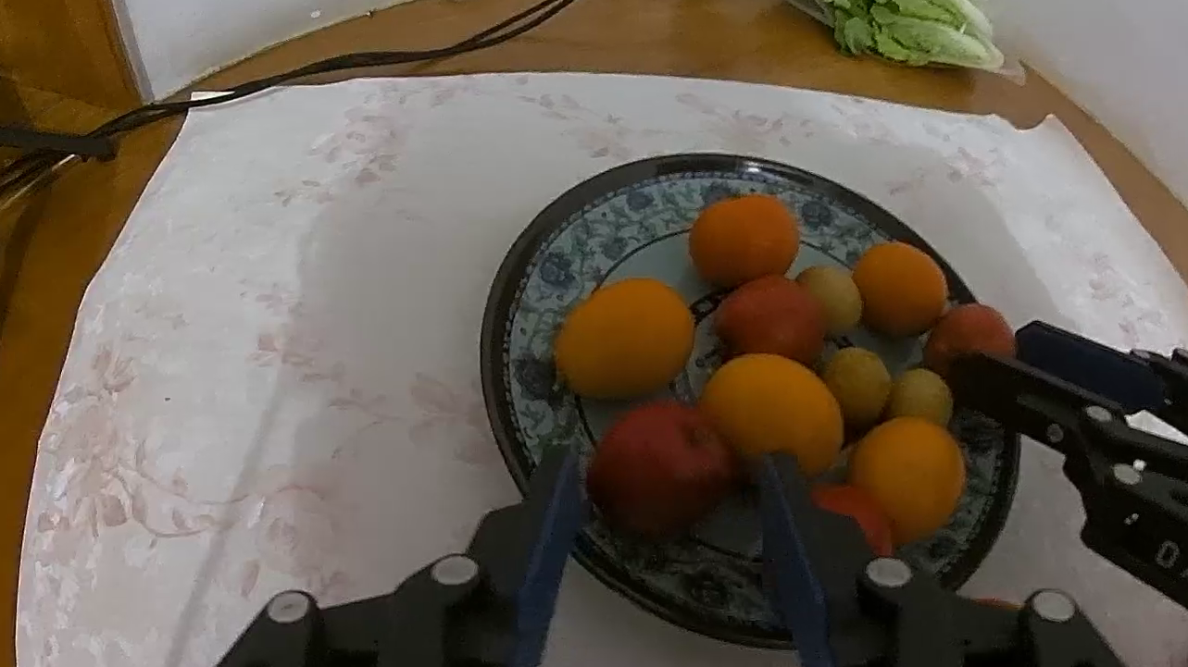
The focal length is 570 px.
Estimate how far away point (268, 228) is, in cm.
18.0
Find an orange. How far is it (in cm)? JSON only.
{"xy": [902, 284], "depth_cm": 17.5}
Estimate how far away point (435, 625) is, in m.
0.064
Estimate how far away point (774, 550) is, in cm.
9.7
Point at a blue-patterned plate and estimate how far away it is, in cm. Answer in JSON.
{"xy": [619, 226], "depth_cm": 19.6}
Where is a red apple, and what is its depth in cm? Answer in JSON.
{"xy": [660, 472], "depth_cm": 11.3}
